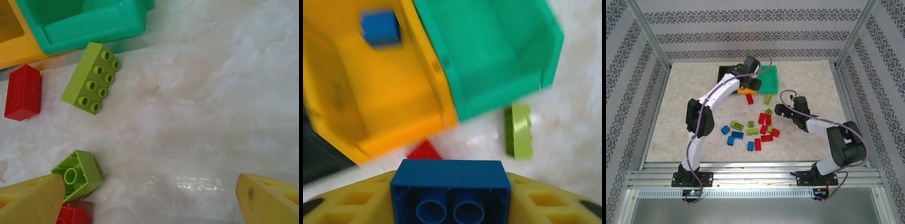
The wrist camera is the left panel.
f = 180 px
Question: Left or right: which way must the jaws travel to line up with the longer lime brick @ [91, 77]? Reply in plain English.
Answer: Left, judging by the image.

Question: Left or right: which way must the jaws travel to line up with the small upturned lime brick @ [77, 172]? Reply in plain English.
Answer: Left, judging by the image.

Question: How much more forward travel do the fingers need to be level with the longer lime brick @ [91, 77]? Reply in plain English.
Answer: 3.9 inches in the pointing direction.

